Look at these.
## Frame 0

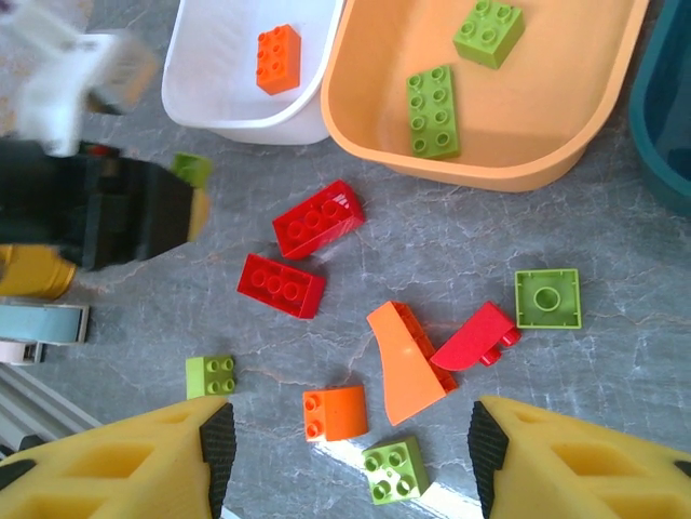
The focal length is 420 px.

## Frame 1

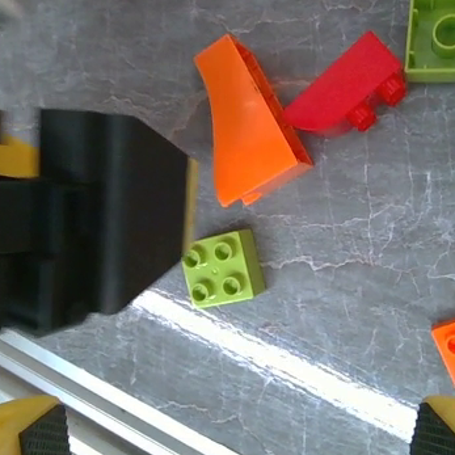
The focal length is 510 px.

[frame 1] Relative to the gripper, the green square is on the right.
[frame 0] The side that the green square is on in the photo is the right.
